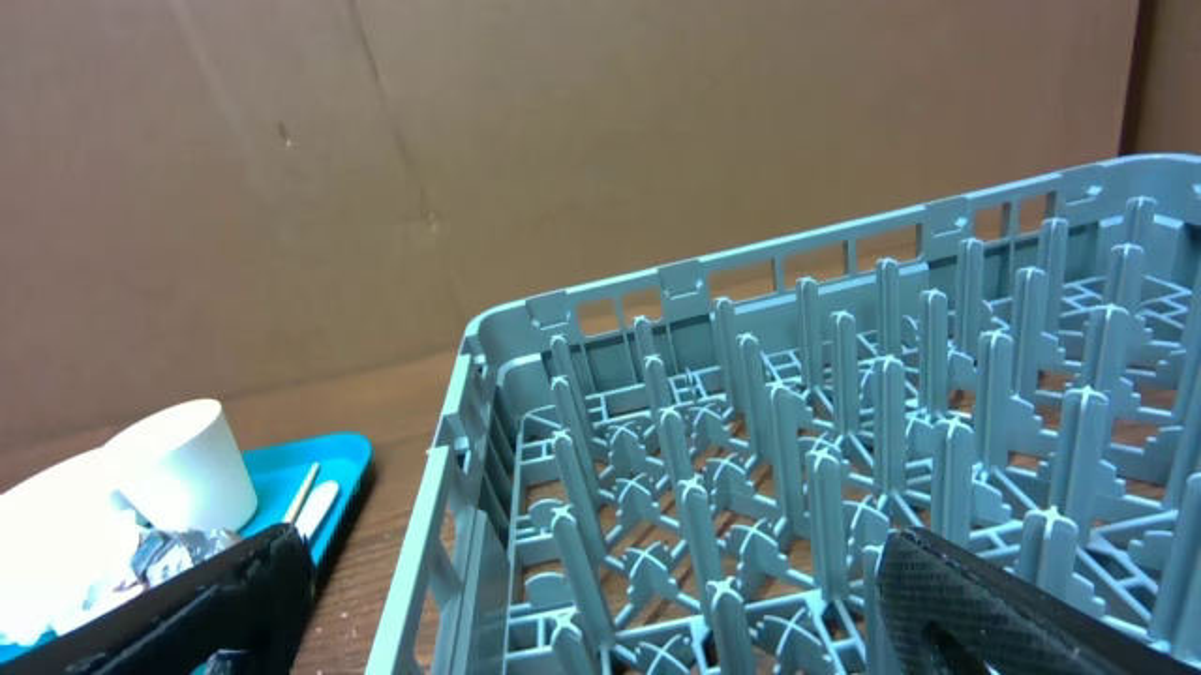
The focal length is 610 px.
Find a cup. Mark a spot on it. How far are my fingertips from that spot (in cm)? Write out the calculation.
Where the fingertips would meet: pixel (593, 558), depth ≈ 9.5 cm
Cup: pixel (184, 486), depth ≈ 40.2 cm
Ahead = object depth - fingertip depth = 40.2 - 9.5 = 30.7 cm
Right of the fingertips ≈ -27.3 cm
Down from the fingertips ≈ 6.6 cm
Distance = √(ahead² + right² + down²) = √(30.7² + (-27.3)² + 6.6²) = 41.6 cm
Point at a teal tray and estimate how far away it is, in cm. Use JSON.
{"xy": [276, 462], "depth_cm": 49.7}
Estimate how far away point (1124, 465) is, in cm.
30.4
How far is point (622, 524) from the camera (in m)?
0.336
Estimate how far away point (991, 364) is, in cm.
28.7
